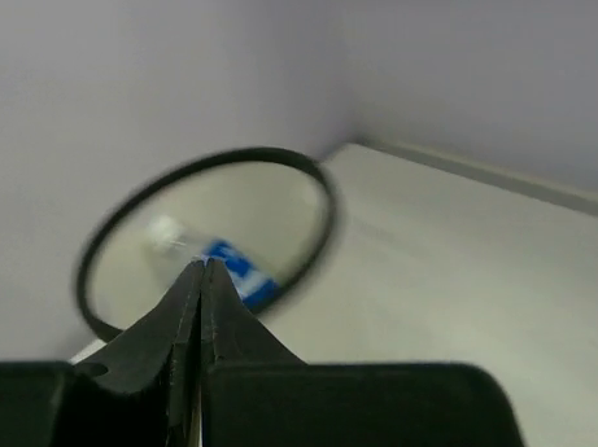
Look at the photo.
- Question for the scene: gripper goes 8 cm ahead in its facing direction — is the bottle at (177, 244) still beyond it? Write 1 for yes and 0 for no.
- 1
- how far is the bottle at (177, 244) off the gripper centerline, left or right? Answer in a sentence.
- The left-right offset of the bottle at (177, 244) with respect to the end effector is 3.3 cm left.
